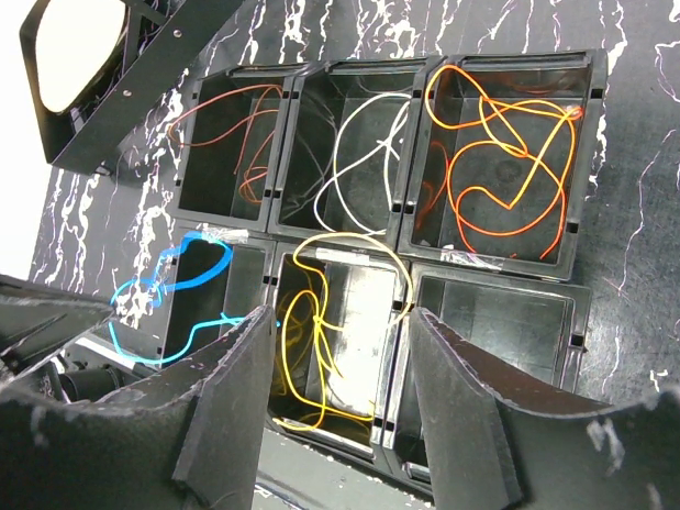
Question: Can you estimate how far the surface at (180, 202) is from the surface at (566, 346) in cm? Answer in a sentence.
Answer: A string stretched from the surface at (566, 346) to the surface at (180, 202) would measure 35.9 cm.

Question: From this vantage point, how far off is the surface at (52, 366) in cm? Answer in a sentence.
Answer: The surface at (52, 366) is at a depth of 46.4 cm.

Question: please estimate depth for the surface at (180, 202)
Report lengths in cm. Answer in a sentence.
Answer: By my estimate, the surface at (180, 202) is 42.9 cm from the camera.

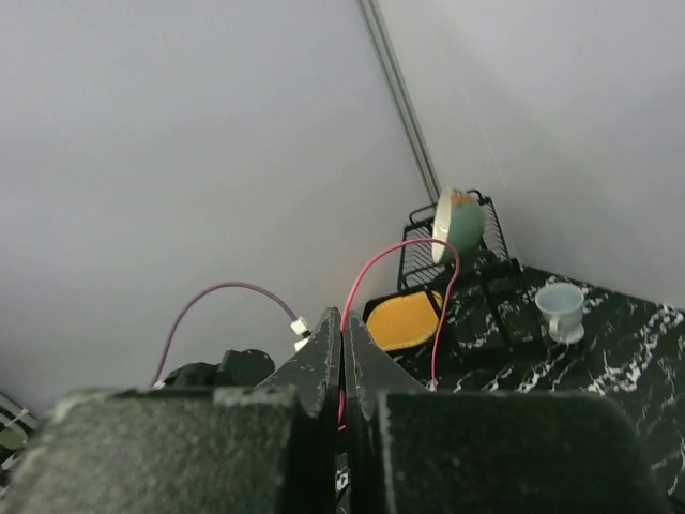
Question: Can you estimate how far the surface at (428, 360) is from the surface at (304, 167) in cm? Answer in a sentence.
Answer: A string stretched from the surface at (304, 167) to the surface at (428, 360) would measure 51.3 cm.

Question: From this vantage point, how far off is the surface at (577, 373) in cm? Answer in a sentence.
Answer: The surface at (577, 373) is at a depth of 77.3 cm.

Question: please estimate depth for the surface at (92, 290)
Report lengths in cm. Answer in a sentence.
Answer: By my estimate, the surface at (92, 290) is 78.6 cm from the camera.

